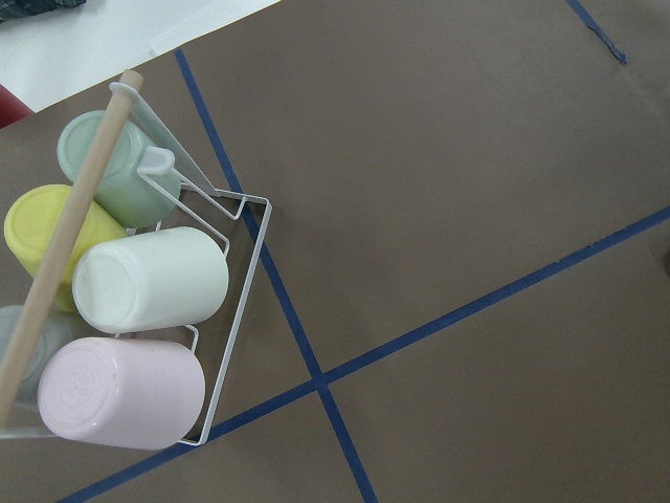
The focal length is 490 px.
**The surface at (116, 160) vs the surface at (349, 70), which is nearer the lens?**
surface at (116, 160)

**the depth at the surface at (250, 230) (millimeters)? Number only.**
474

**how far is the surface at (116, 160) from the surface at (250, 230) in real life
Measure in millimeters. Number only.**
165

**i need the depth for the surface at (28, 472)
Measure in millimeters. Number only.**
428

